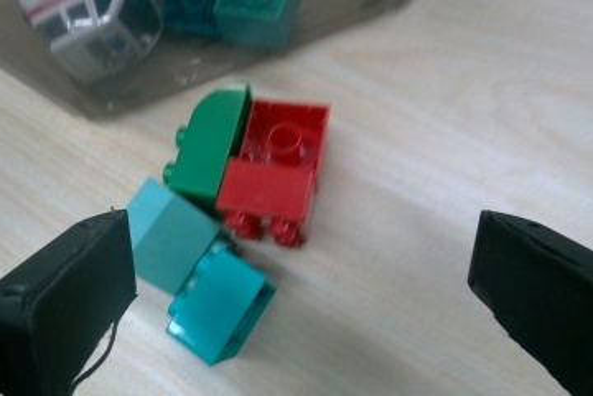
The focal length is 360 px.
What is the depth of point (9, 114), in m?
0.192
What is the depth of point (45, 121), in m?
0.187
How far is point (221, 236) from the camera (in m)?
0.143
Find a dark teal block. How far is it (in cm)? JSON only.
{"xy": [214, 309], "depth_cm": 11.2}
